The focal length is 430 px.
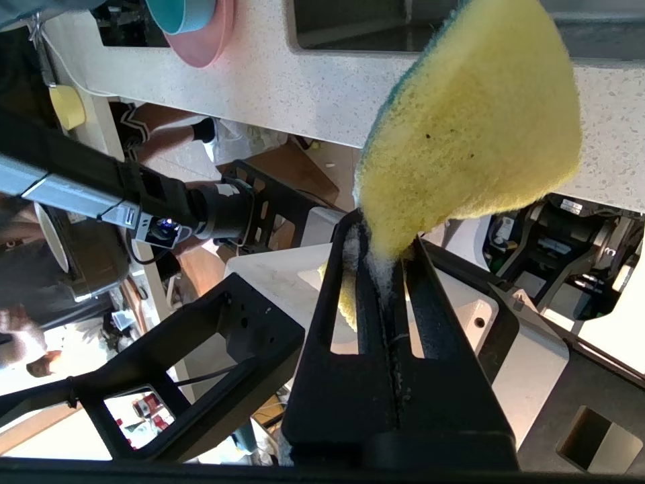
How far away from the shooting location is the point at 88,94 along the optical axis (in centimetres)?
110.3

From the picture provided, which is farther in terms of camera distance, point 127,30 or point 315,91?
point 127,30

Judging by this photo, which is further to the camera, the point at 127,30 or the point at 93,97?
the point at 93,97

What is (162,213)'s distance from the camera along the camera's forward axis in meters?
0.548

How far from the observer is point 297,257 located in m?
0.427

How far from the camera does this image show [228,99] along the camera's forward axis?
0.645 m

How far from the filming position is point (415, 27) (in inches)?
23.37

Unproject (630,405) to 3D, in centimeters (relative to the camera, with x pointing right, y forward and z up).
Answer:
(27.4, 37.4, -14.5)

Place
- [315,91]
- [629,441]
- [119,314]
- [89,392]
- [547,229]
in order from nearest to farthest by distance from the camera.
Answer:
[89,392]
[629,441]
[315,91]
[547,229]
[119,314]

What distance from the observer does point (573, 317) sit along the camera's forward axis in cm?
109.3

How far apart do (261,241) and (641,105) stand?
0.526 m

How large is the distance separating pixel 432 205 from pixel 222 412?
0.725 ft

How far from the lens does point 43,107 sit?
1.237 metres

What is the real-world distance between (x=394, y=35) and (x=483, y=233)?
2.408 feet

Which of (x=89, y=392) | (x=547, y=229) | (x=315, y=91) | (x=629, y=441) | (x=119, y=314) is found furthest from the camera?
(x=119, y=314)

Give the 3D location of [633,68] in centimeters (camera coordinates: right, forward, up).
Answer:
(21.0, 28.5, 11.8)

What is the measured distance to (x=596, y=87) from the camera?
303 mm

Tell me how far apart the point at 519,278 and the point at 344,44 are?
0.739 metres

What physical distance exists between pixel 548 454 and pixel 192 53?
0.658 m

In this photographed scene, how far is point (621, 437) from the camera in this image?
0.382 m

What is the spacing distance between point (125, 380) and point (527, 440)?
0.385m

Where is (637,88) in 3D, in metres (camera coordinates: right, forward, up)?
(0.215, 0.287, 0.105)

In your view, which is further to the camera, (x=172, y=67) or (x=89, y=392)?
(x=172, y=67)
